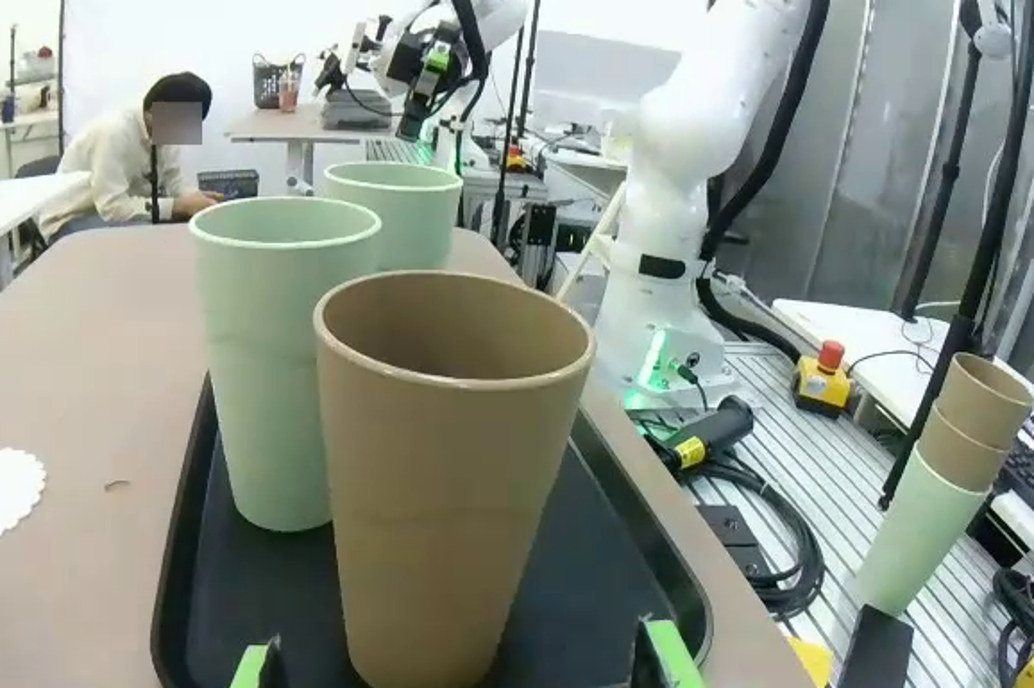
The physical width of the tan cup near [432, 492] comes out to seven centimetres.
